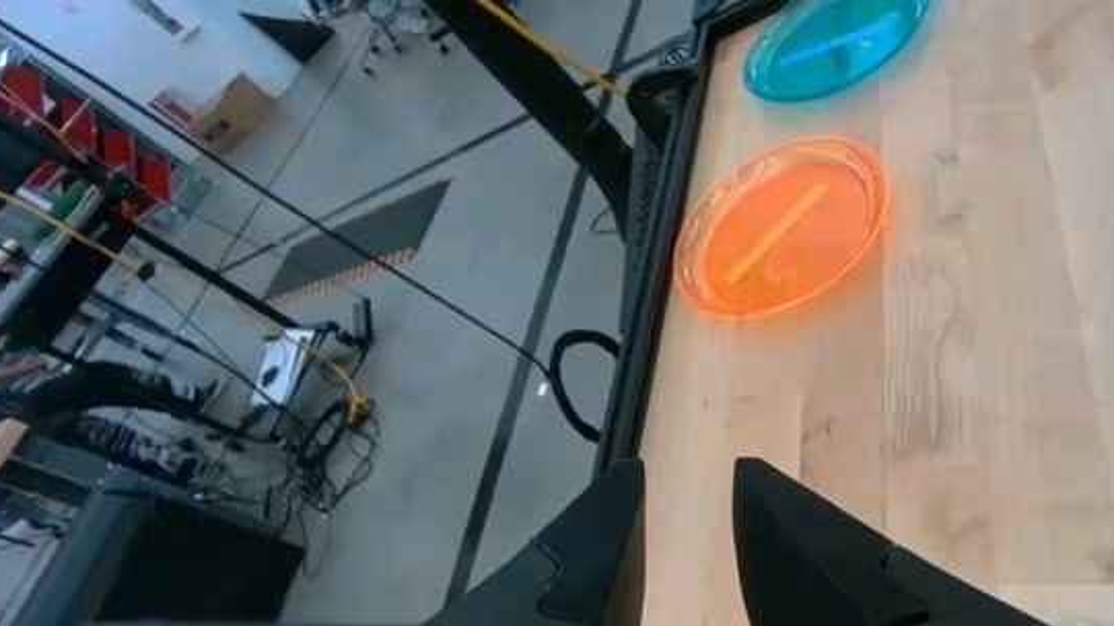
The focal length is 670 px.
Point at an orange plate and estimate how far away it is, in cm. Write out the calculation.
Pixel: (781, 229)
Opposite edges: (685, 293), (880, 163)
Size in pixels = √((880 − 685)² + (293 − 163)²) = 234 px
Real size ≈ 15.9 cm
Distance from the camera = focal length × real size ÷ size in pixels = 670 × 15.9 ÷ 234 = 45.5 cm
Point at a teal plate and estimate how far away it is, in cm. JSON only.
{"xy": [830, 40], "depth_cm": 55.2}
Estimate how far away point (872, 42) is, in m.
0.520
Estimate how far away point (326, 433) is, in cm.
260.4
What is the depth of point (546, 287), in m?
2.325
